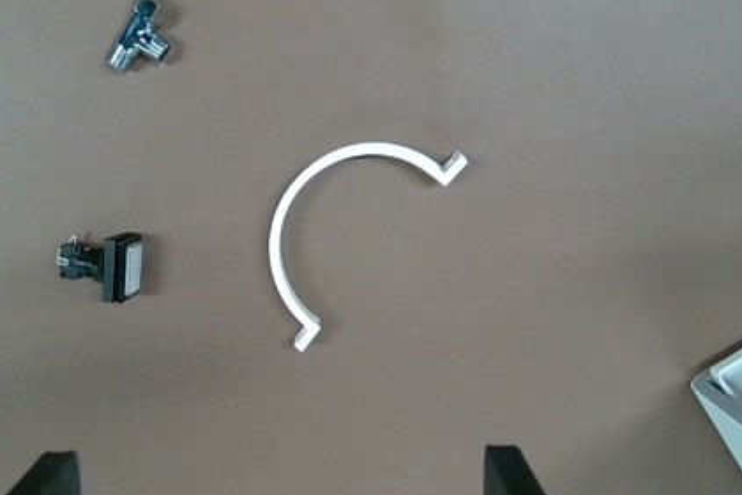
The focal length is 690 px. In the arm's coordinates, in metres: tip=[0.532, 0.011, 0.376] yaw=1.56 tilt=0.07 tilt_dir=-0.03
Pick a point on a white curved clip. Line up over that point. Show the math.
White curved clip: at (299, 195)
Where the gripper would land: (316, 208)
Gap right in the image ~ -0.013 m
Gap up in the image ~ 0.011 m
Image right, in the arm's axes = (cos(yaw), sin(yaw)) = (cos(1.56), sin(1.56)) = (0.011, 1.000)
Image up, in the arm's axes = (-sin(yaw), cos(yaw)) = (-1.000, 0.011)
Move = gap right * image right + gap up * image up = -0.013 * (0.011, 1.000) + 0.011 * (-1.000, 0.011) = (-0.011, -0.013) m
New position = tip + move = (0.532, 0.011) + (-0.011, -0.013) = (0.521, -0.002) m
Distance to move = sqrt((-0.011)**2 + (-0.013)**2) = 0.017 m
Lined up before moving (within 0.02 m)? 0.017 < 0.02, so yes
